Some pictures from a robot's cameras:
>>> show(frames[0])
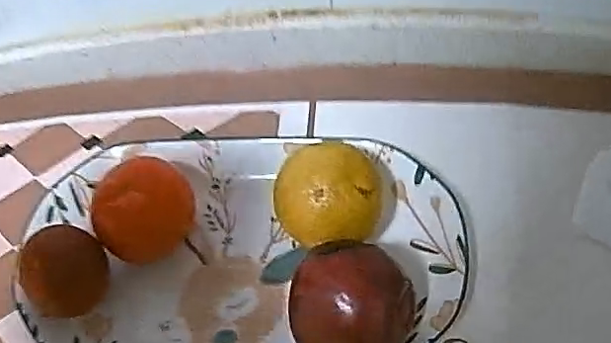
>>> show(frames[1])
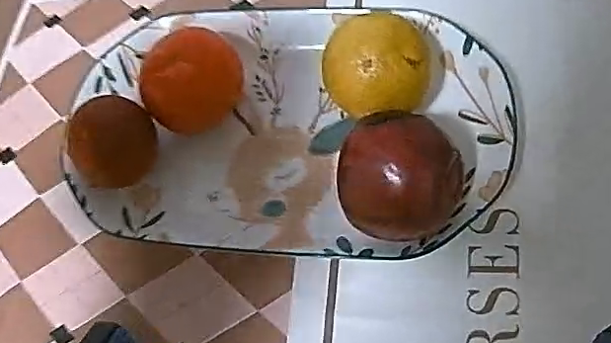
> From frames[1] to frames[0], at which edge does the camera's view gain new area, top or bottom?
top
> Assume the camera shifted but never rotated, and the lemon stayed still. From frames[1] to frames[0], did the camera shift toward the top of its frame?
yes
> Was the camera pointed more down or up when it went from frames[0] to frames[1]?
down
